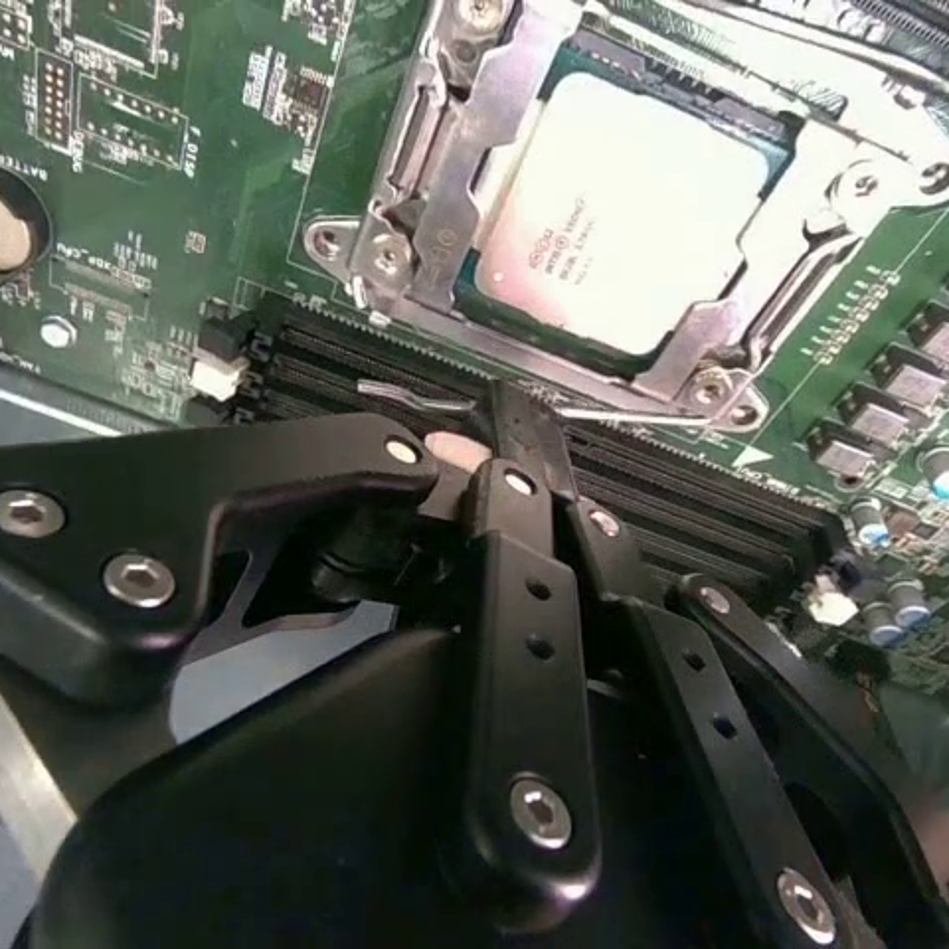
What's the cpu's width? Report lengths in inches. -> 1.7
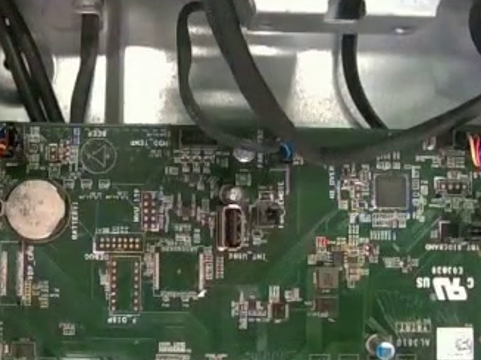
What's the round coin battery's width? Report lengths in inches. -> 0.8
